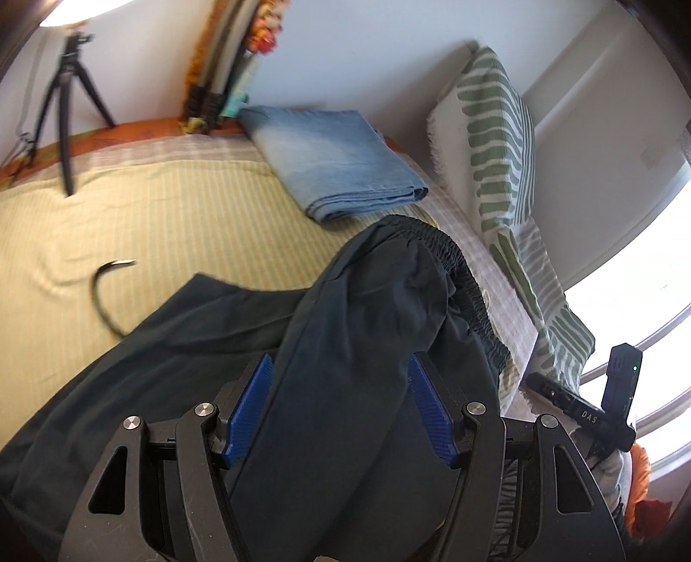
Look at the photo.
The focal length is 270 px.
point [390, 322] vs point [121, 377] farther: point [390, 322]
depth of point [258, 188]: 12.0 inches
farther item, point [233, 268] vs point [460, 302]: point [460, 302]
point [390, 322] to point [258, 188] straight line: 8.8 inches
